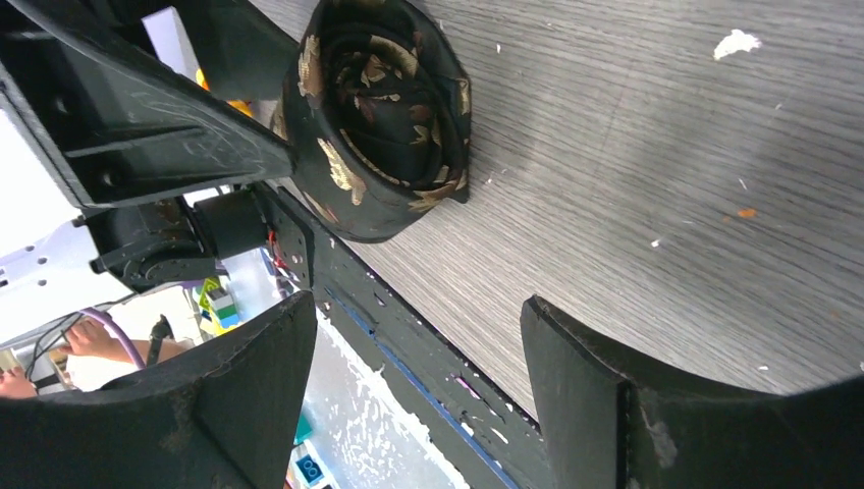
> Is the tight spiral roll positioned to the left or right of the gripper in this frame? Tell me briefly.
Left!
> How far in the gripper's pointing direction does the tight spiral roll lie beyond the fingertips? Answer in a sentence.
The tight spiral roll is 7.4 cm ahead.
